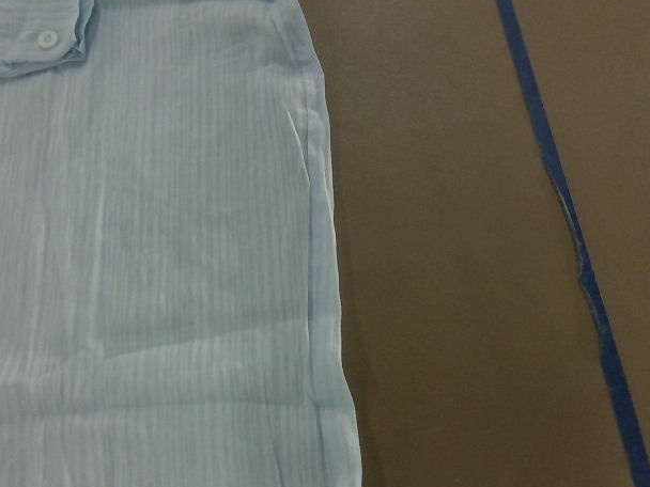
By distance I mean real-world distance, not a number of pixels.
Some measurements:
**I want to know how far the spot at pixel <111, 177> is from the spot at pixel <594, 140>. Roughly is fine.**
approx. 28cm

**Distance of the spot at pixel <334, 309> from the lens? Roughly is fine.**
approx. 26cm

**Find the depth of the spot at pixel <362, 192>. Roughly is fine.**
approx. 28cm

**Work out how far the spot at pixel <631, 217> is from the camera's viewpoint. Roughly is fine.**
approx. 26cm

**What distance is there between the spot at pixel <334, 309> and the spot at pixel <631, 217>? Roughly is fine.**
approx. 17cm

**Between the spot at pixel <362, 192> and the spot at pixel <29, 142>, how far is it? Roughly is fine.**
approx. 20cm

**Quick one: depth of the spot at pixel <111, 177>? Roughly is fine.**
approx. 29cm

